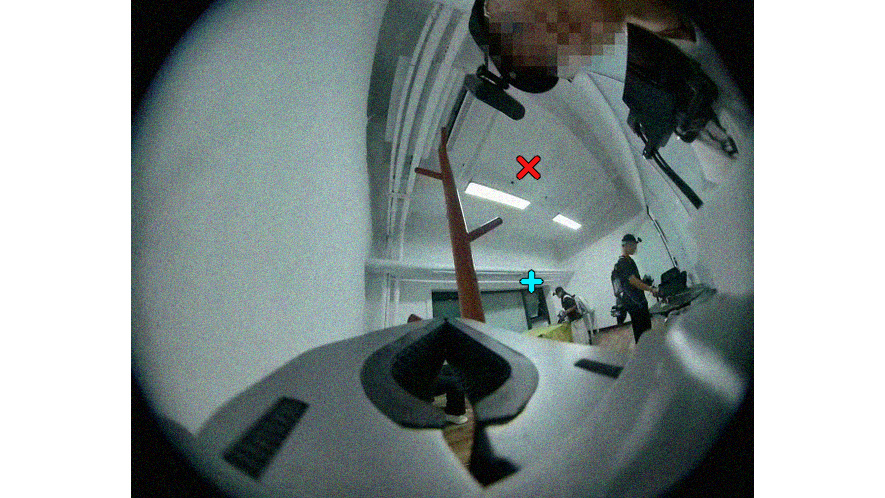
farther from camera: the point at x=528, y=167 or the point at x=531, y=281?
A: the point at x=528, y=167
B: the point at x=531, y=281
B
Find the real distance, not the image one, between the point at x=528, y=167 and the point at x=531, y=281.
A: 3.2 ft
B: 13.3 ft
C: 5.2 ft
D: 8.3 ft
D
